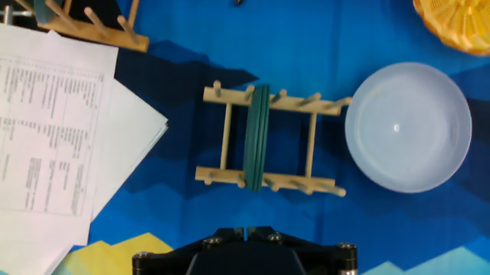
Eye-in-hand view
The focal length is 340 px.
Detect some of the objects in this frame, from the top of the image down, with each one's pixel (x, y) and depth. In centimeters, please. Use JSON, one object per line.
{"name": "yellow woven basket", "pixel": [462, 25], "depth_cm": 54.3}
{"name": "green plate", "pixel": [259, 91], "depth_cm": 42.1}
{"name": "white paper sheet", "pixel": [55, 96], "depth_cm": 49.8}
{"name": "white bowl", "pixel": [408, 127], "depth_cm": 54.2}
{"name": "white paper sheet", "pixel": [134, 127], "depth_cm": 51.1}
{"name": "green plate", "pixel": [251, 139], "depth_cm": 40.4}
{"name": "green plate", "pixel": [262, 139], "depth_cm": 39.7}
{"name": "white paper sheet", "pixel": [17, 258], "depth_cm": 48.4}

